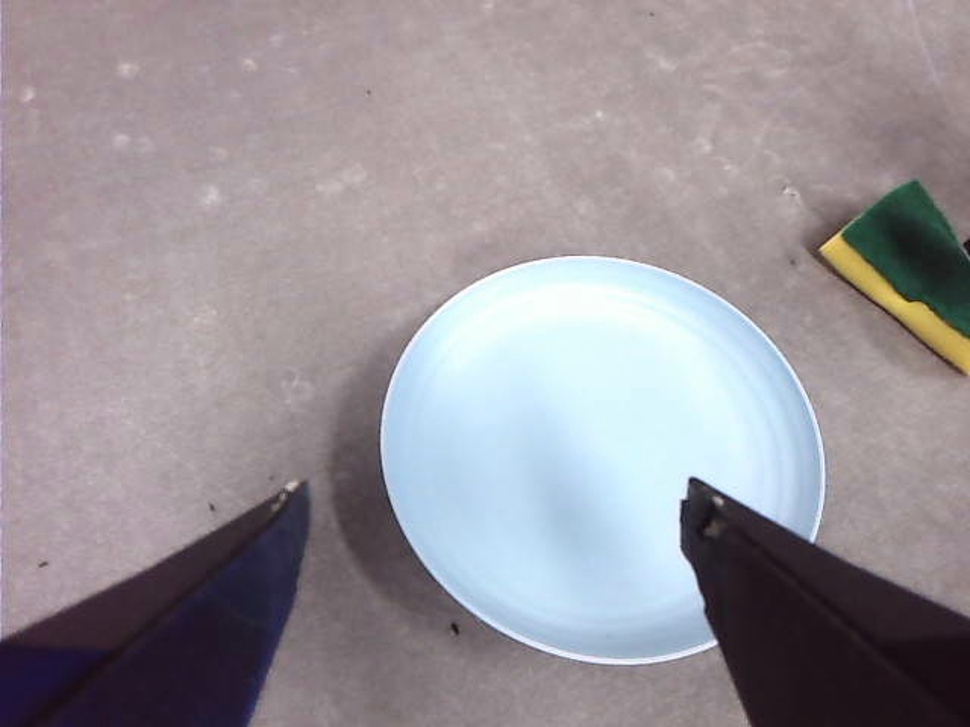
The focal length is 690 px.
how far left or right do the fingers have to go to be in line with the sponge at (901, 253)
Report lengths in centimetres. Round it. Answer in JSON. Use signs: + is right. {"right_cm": 22}
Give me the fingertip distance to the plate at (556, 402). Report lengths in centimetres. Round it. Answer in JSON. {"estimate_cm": 22}
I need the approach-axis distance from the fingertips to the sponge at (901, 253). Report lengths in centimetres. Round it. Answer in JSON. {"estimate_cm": 25}
